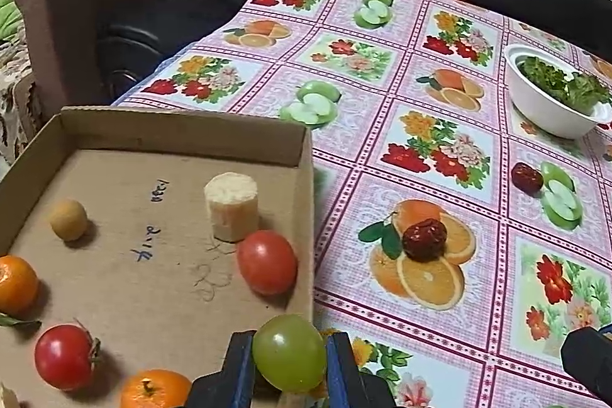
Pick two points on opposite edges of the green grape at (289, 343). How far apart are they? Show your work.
Physical size ≈ 2.5 cm
Opposite edges: (289, 314), (289, 393)
Size in the image = 393 − 314 = 79 px
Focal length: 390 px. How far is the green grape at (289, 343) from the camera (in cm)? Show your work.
Depth = focal length × physical size ÷ size in the image = 390 × 2.5 ÷ 79 = 12.3 cm
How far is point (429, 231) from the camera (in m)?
0.235
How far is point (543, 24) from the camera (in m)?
1.044
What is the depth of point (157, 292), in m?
0.209
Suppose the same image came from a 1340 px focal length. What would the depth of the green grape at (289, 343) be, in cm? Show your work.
Depth = focal length × physical size ÷ size in the image = 1340 × 2.5 ÷ 79 = 42.4 cm
